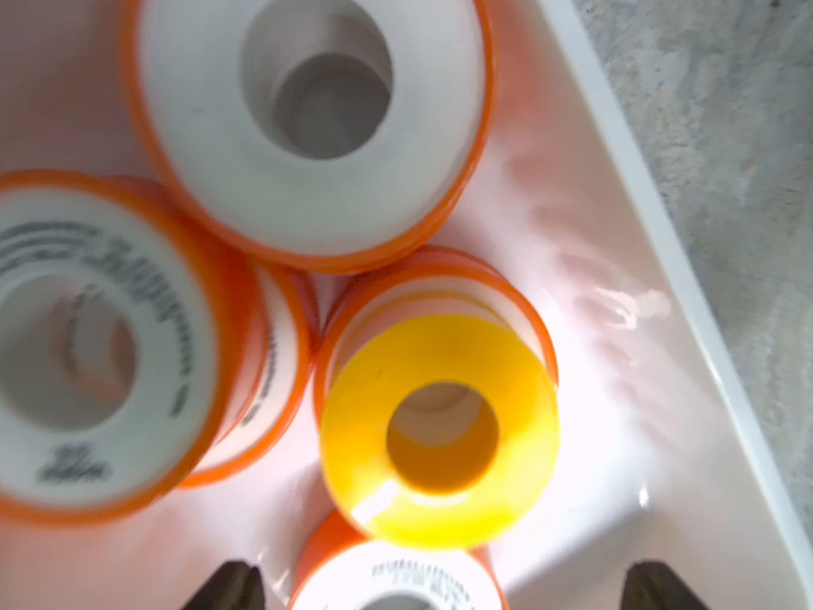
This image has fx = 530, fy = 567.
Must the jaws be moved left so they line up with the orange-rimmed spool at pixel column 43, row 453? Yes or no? yes
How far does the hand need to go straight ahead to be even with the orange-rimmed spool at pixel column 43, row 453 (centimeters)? The orange-rimmed spool at pixel column 43, row 453 is 2.1 centimeters ahead.
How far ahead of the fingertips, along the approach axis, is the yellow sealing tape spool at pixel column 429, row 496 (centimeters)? 3.1 centimeters more.
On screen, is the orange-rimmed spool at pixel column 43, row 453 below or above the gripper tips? The orange-rimmed spool at pixel column 43, row 453 appears above the gripper tips in the image.
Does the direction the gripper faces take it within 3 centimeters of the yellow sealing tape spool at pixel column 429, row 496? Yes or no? yes
